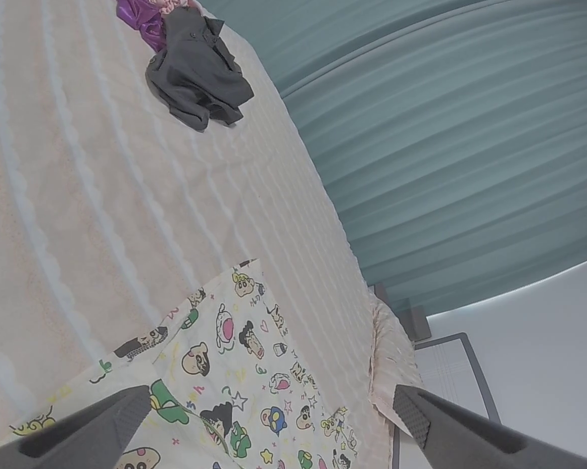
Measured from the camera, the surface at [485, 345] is forty-six inches away.
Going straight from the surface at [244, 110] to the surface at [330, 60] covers forty inches.
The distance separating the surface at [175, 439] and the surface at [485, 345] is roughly sixty-one inches.
